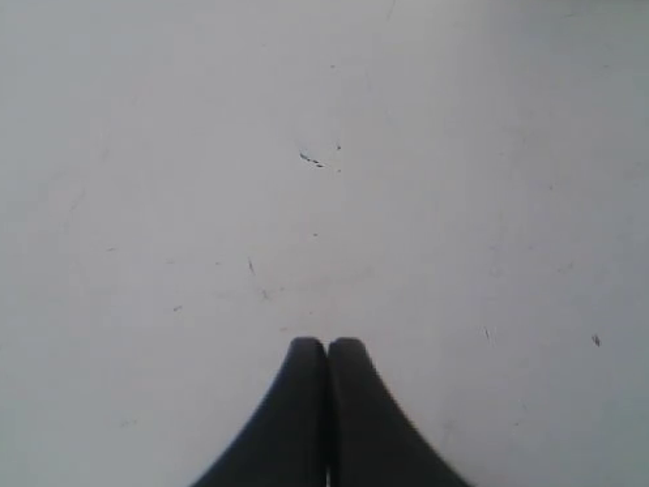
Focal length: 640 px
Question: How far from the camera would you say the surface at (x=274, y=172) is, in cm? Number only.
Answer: 30.7

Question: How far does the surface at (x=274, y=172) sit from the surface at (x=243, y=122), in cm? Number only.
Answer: 4.2

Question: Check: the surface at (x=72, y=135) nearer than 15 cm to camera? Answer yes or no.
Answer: no

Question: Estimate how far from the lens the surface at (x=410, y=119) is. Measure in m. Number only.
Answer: 0.332

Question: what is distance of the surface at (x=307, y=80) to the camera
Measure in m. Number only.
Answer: 0.355

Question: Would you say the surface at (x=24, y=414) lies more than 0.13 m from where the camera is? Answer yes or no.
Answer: yes

